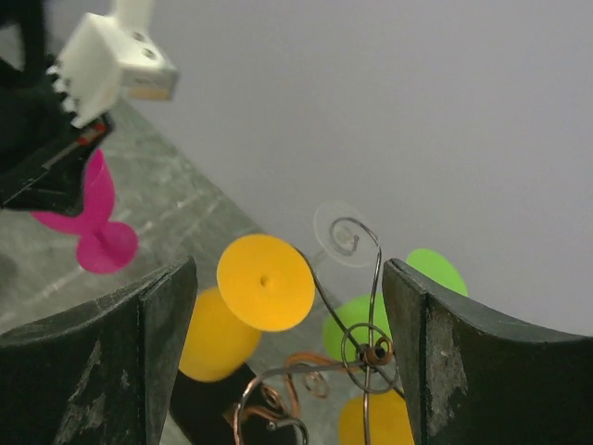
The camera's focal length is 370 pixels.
* **closest between the spot at pixel [62, 68] and the spot at pixel [251, 183]:** spot at pixel [62, 68]
* **the spot at pixel [73, 226]–the spot at pixel [321, 323] distance (m):** 0.447
* **lens-to-spot at pixel [74, 89] distance (m):** 0.234
* **3D dist the spot at pixel [251, 183] to the spot at pixel [160, 251] (m):** 0.202
* **distance the spot at pixel [62, 68] to the spot at pixel [157, 376] (m):** 0.228
* **nearest to cam (the spot at pixel [160, 251]|the spot at pixel [73, 226]):** spot at pixel [73, 226]
